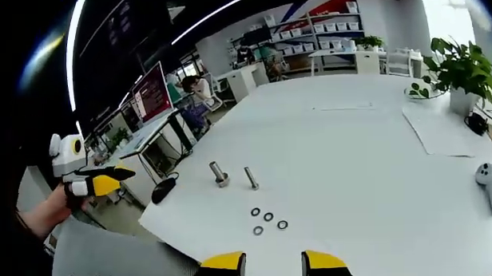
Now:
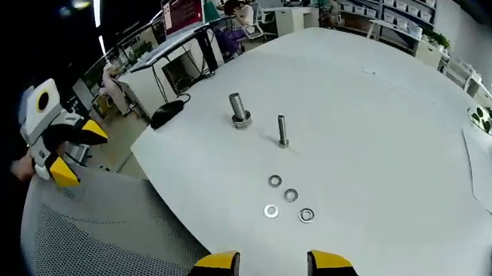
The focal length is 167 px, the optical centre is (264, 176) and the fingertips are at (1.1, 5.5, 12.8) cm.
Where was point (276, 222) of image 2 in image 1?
[263, 237]
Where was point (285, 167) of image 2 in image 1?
[260, 201]
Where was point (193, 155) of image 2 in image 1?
[193, 213]
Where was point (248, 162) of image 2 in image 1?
[234, 206]
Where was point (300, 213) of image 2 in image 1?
[277, 225]
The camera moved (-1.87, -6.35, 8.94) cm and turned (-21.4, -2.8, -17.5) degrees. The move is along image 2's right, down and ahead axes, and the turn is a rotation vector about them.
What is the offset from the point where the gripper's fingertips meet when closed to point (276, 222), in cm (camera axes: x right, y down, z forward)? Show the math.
In image 1: (263, 237)
Lens distortion: small
Without the rotation = (263, 237) rotated by (21.4, 2.8, 17.5) degrees = (263, 171)
Disparity in y = 171 - 222 = -51 px
Pixels from centre = 171 - 176 = -5 px
Depth = (focal length · move down - pixels from centre · move ahead) / disparity = (167 · (-6.35) - (-5) · 8.94) / (-51) = (-1060.45 - (-44.7)) / (-51) = -1015.75 / (-51) = 19.9 cm
Right of the camera ≈ 1.5 cm
Down from the camera ≈ 5.7 cm
From the fingertips = (right, down, depth) - fingertips = (1.5, 5.7, 19.9) - (1.1, 5.5, 12.8) = (0.4, 0.2, 7.1) cm
Is that point where the fingertips would close? no
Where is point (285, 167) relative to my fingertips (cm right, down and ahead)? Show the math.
In image 1: (260, 201)
Lens distortion: small
Without the rotation = (260, 201) rotated by (21.4, 2.8, 17.5) degrees = (270, 138)
Disparity in y = 138 - 167 = -29 px
Pixels from centre = 138 - 176 = -38 px
Depth = (focal length · move down - pixels from centre · move ahead) / disparity = (167 · (-6.35) - (-38) · 8.94) / (-29) = (-1060.45 - (-339.72)) / (-29) = -720.73 / (-29) = 24.9 cm
Right of the camera ≈ 3.1 cm
Down from the camera ≈ -1.5 cm
From the fingertips = (right, down, depth) - fingertips = (3.1, -1.5, 24.9) - (1.1, 5.5, 12.8) = (2.0, -7.0, 12.1) cm
Is that point where the fingertips would close? no
